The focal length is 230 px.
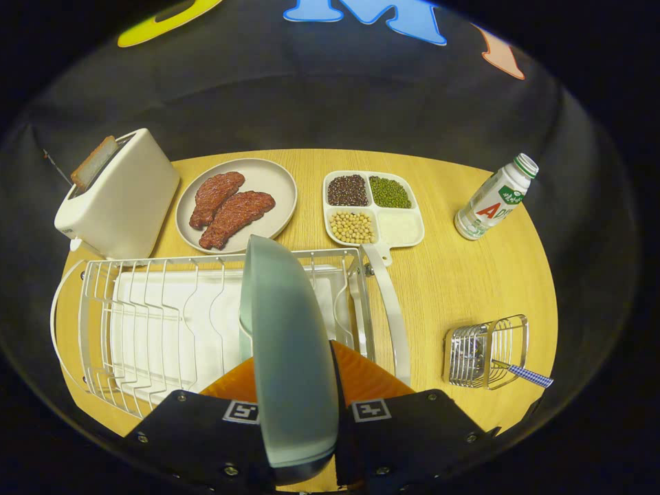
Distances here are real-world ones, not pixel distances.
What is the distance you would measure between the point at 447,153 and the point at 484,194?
0.363 meters

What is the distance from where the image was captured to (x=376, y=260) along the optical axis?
0.188 m

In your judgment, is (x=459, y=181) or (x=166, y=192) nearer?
(x=166, y=192)

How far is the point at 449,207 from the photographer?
1.258ft

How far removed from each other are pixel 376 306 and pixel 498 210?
0.800ft

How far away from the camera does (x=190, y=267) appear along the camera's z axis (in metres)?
0.271

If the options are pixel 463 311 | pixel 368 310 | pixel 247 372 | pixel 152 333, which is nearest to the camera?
pixel 247 372

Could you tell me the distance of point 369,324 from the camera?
192 mm

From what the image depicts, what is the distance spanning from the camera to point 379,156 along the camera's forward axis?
0.437 meters

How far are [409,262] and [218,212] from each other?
0.297 meters

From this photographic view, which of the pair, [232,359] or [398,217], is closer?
[232,359]

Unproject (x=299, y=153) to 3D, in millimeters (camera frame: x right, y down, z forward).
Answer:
(-58, -217, 415)

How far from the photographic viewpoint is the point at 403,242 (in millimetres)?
319

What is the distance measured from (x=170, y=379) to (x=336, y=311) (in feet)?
0.827

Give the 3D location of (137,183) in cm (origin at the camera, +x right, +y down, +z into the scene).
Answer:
(-27.6, -11.4, 22.6)

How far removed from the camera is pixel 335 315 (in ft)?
0.808

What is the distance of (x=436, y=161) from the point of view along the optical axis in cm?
45.5
